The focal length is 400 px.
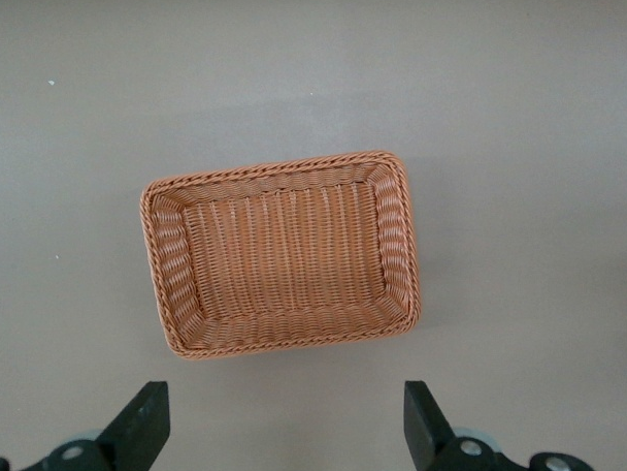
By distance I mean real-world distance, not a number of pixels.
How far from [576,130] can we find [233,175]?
1.566 ft

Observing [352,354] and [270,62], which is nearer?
[270,62]

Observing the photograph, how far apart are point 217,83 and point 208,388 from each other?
1.456ft

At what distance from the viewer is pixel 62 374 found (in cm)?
60.0

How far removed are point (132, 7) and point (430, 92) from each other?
0.416m

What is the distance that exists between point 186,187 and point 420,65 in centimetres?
35.2

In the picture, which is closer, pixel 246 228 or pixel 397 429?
pixel 246 228

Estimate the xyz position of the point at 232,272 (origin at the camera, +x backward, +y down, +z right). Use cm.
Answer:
(-57.0, 5.2, -11.5)

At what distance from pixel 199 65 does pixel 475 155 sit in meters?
0.400

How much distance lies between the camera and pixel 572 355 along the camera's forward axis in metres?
0.603

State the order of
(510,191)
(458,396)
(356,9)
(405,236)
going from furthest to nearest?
(458,396) → (510,191) → (356,9) → (405,236)

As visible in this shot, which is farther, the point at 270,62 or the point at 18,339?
the point at 18,339

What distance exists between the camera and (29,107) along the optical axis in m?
0.546

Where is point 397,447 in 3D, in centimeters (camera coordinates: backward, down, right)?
(-61.3, 32.9, 13.0)

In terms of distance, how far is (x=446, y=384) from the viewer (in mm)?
606

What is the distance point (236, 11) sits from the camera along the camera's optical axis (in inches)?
20.91

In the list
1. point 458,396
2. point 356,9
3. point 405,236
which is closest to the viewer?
point 405,236

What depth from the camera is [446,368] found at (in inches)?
23.72

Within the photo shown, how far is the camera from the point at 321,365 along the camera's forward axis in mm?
597

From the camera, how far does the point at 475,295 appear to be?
1.931 feet

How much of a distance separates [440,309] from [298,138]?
32.2 cm

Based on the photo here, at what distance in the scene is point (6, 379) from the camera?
601 mm

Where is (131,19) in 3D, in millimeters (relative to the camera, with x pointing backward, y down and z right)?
(-531, -289, -243)
